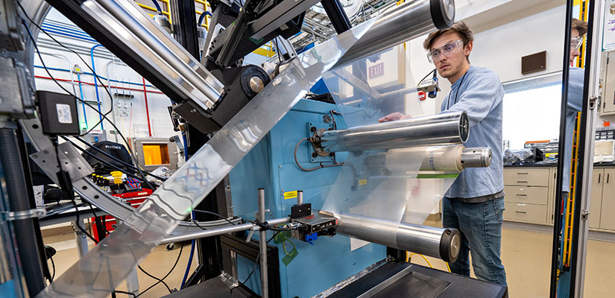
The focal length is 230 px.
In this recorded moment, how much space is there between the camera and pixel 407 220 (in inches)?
35.5

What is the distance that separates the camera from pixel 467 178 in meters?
0.99

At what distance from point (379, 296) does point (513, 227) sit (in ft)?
10.5

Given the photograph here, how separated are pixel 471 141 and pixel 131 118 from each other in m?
4.27

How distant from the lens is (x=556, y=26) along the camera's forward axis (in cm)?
282

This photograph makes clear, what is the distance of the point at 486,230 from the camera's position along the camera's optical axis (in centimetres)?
98

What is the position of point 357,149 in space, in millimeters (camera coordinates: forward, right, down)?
(866, 189, 1)

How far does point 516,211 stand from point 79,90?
5.90 metres

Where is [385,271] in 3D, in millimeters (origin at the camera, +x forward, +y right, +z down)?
(997, 337, 533)

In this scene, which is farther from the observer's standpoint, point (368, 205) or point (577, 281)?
point (577, 281)

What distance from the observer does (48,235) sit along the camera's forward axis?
2.98m

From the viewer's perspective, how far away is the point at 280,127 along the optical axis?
82 centimetres

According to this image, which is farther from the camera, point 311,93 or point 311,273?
point 311,93

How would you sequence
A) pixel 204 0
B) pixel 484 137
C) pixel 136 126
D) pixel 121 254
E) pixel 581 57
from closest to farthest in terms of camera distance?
pixel 121 254 → pixel 484 137 → pixel 581 57 → pixel 204 0 → pixel 136 126

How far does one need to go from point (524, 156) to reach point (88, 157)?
4861 millimetres

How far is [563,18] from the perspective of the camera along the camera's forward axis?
2836mm

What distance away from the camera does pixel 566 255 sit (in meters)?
1.08

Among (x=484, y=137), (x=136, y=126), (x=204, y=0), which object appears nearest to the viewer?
(x=484, y=137)

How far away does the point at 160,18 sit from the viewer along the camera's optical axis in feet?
2.92

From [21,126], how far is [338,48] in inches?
30.1

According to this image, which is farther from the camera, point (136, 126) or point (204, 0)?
point (136, 126)

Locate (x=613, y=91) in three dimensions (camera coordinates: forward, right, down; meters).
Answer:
(2.65, 3.53, -0.67)

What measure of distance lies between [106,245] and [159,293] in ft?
5.60
